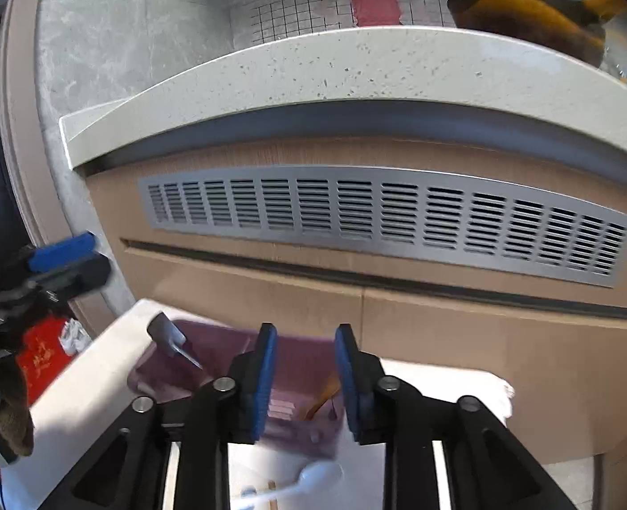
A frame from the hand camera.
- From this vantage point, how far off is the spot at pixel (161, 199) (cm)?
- The spot at pixel (161, 199) sits about 31.7 centimetres away.
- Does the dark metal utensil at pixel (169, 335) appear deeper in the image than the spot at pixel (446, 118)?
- Yep.
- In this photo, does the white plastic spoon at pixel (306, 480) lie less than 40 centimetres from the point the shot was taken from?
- Yep.
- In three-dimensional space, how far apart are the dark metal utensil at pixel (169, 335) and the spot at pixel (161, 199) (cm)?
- Roughly 18.3 centimetres in a straight line.
